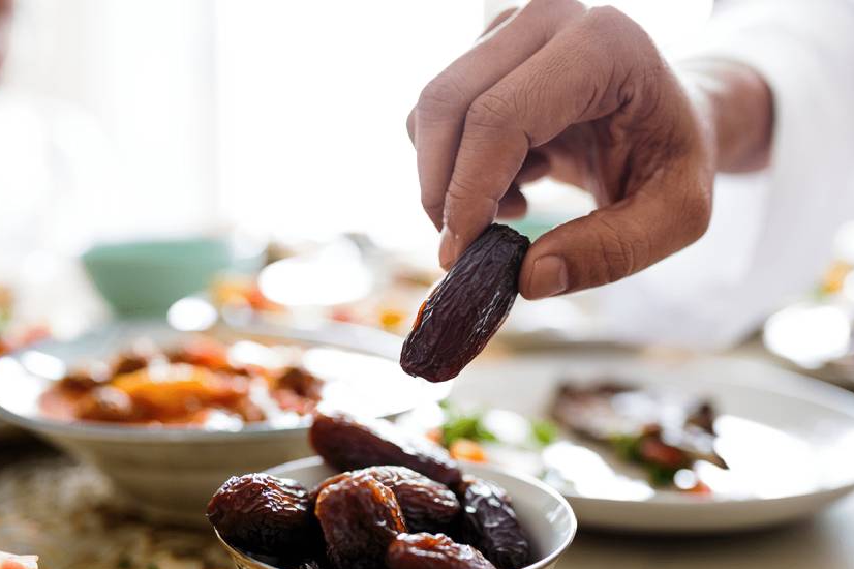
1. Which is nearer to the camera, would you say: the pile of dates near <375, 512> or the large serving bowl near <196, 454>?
That's the pile of dates.
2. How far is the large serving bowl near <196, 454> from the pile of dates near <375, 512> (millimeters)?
Roughly 137 millimeters in a straight line.
